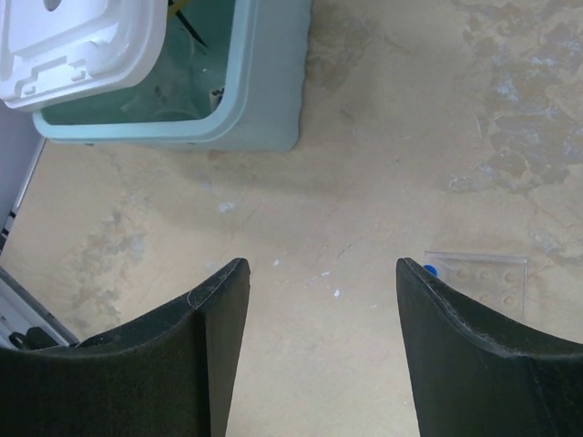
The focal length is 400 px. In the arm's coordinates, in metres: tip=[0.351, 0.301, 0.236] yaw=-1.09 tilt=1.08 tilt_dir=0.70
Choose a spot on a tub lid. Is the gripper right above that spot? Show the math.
Tub lid: at (76, 45)
Going straight down, the gripper lands at: (416, 273)
Gap right in the picture: about -0.199 m
Gap up in the picture: about 0.155 m
Picture right, in the arm's axes = (cos(yaw), sin(yaw)) = (cos(-1.09), sin(-1.09)) = (0.462, -0.887)
Picture up, in the arm's axes = (-sin(yaw), cos(yaw)) = (0.887, 0.462)
Move = gap right * picture right + gap up * picture up = -0.199 * (0.462, -0.887) + 0.155 * (0.887, 0.462) = (0.046, 0.248) m
Goal = tip + move = (0.351, 0.301) + (0.046, 0.248) = (0.397, 0.549) m
Distance to move = sqrt(0.046^2 + 0.248^2) = 0.252 m
Lined up (within 0.02 m)? 0.252 >= 0.02, so no
